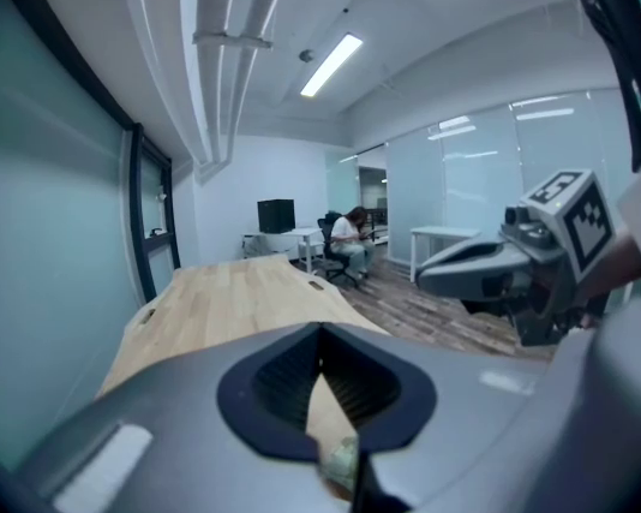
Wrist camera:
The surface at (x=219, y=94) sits 97 cm from the camera.
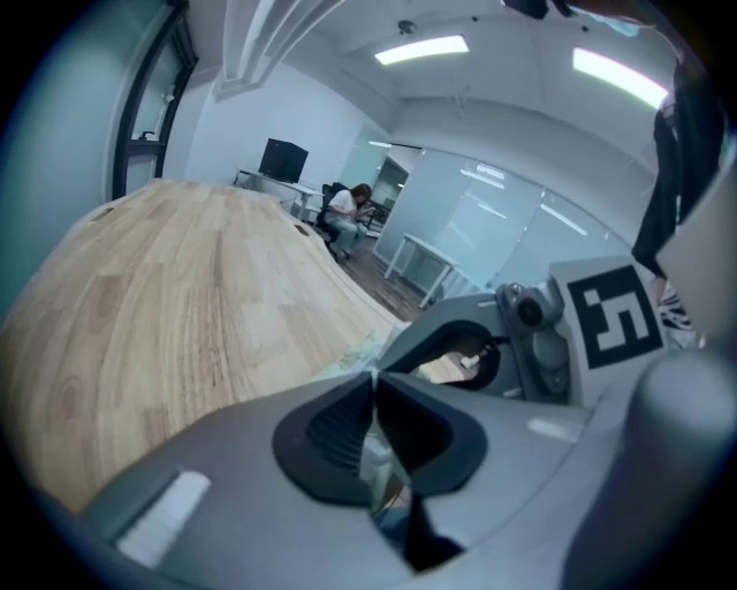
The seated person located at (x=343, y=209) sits 209 cm from the camera.
